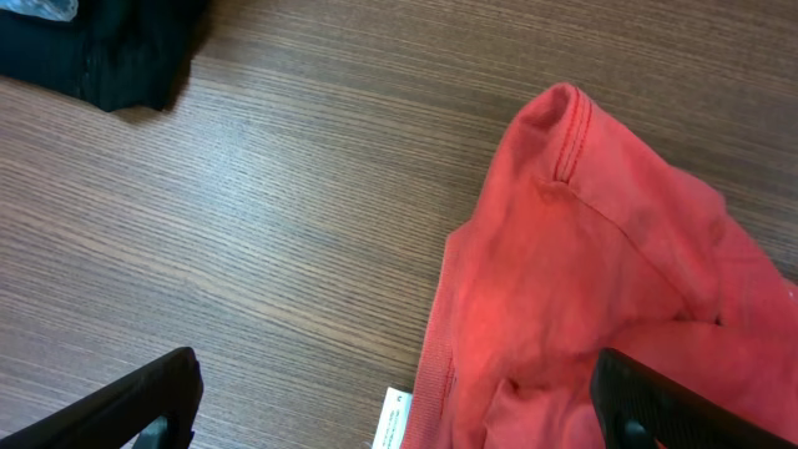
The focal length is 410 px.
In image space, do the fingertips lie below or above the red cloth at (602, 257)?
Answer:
In the image, the fingertips are below the red cloth at (602, 257).
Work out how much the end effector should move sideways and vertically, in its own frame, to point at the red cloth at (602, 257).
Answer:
The gripper should go 0.097 m right and 0.025 m down.
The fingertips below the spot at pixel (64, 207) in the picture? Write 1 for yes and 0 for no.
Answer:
1.
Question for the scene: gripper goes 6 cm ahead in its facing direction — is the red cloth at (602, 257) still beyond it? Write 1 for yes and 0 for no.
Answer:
1
